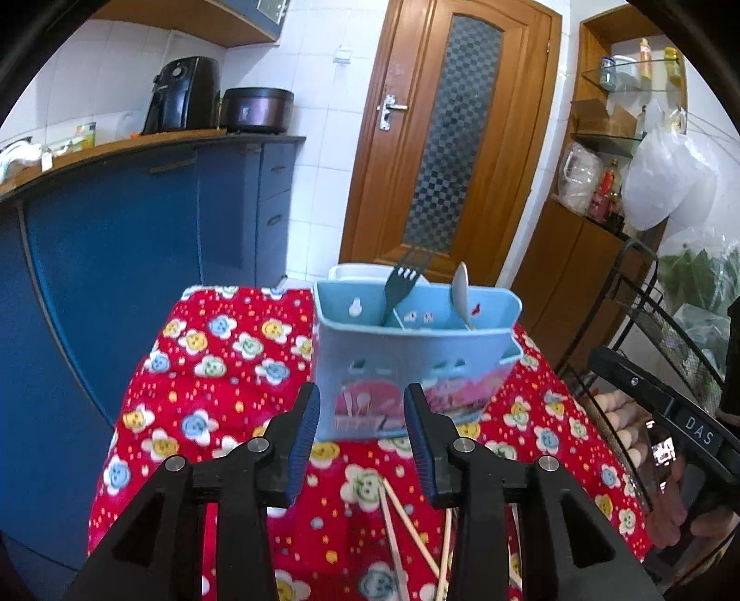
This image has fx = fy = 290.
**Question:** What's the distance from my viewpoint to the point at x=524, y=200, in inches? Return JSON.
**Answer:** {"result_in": 46.9}

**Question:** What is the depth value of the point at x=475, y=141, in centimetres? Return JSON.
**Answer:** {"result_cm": 107.8}

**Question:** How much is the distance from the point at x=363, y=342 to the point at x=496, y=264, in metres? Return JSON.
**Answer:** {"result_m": 1.442}

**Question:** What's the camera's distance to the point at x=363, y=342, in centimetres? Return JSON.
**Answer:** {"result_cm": 17.7}

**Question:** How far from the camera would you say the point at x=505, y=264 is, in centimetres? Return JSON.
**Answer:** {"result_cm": 140.0}

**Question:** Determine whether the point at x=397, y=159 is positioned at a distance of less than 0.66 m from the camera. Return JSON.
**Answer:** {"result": false}

